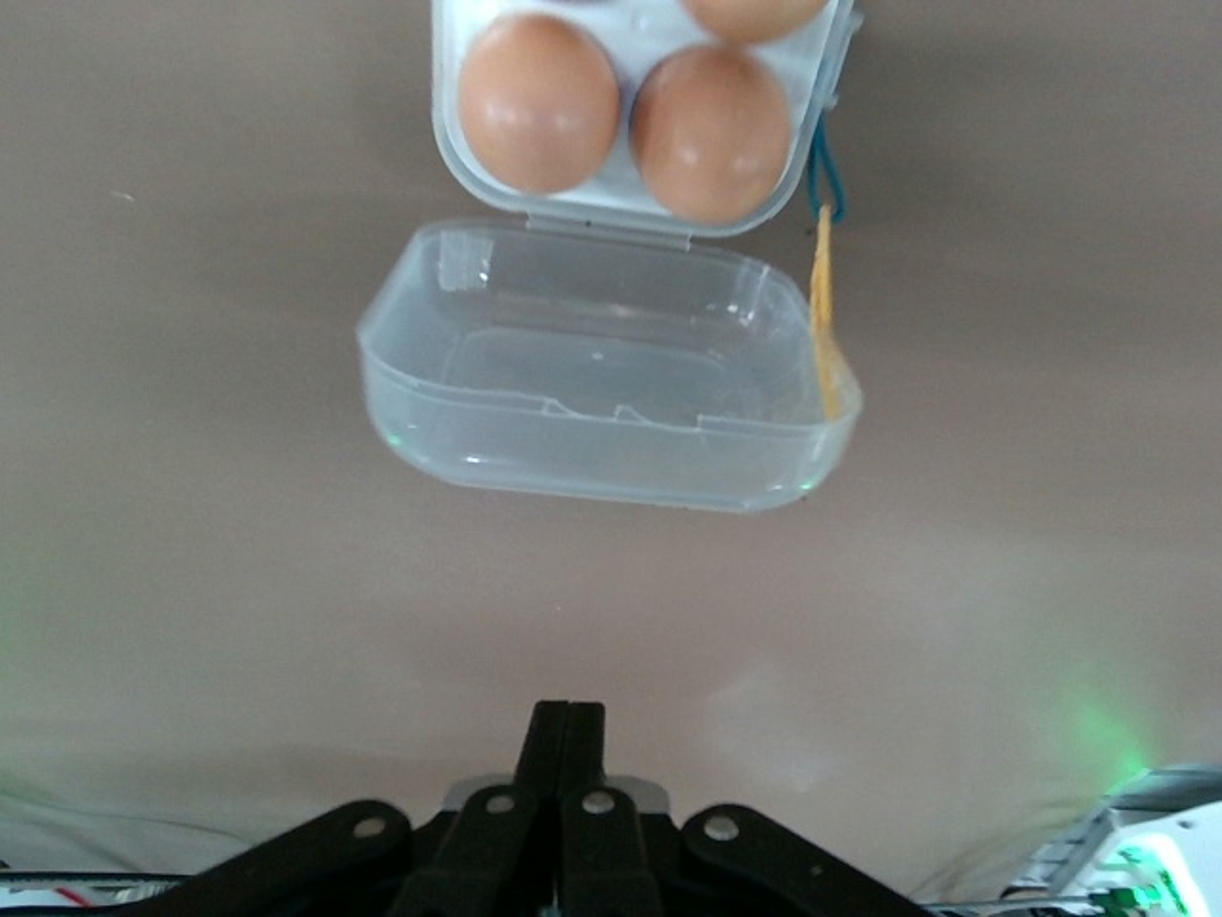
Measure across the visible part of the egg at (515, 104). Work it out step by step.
Real span ≈ 4.0 cm
Endpoints: (459, 104), (619, 104)
Apparent span = 619 - 459 = 160 px
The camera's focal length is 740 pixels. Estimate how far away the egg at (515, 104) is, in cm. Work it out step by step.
Depth = focal length · real span / apparent span = 740 · 4.0 / 160 = 18.5 cm
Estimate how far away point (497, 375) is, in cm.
19.7
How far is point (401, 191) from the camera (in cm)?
24.1
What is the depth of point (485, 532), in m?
0.34
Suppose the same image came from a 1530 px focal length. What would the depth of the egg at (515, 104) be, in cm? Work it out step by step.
Depth = focal length · real span / apparent span = 1530 · 4.0 / 160 = 38.2 cm
